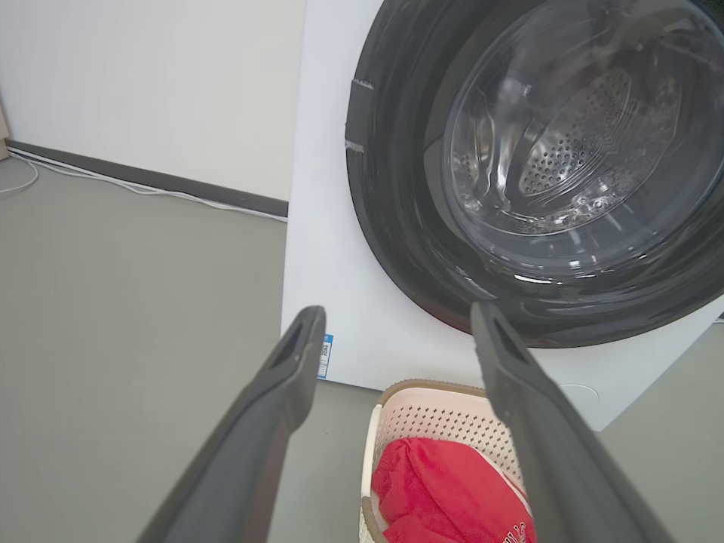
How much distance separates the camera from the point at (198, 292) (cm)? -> approx. 75.7 cm
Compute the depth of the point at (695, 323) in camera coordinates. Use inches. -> approx. 18.8 in
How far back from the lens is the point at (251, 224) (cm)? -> approx. 97.1 cm
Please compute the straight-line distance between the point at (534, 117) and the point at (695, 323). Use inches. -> approx. 15.2 in
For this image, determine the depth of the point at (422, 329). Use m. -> approx. 0.548 m
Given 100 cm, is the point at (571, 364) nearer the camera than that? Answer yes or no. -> yes
